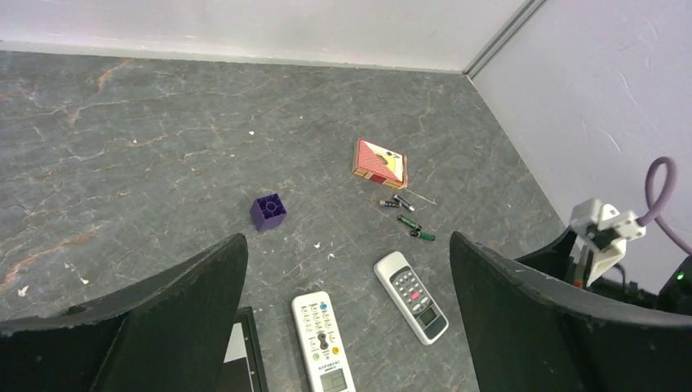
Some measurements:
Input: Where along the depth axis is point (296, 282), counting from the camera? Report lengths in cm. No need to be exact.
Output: It's about 46cm away.
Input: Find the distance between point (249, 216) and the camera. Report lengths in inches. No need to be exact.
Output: Estimated at 19in.
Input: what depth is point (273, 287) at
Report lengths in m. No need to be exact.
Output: 0.44m.
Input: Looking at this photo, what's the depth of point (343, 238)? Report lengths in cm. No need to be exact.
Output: Around 52cm.
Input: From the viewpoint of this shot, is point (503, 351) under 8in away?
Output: Yes
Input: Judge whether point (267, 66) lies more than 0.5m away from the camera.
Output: Yes
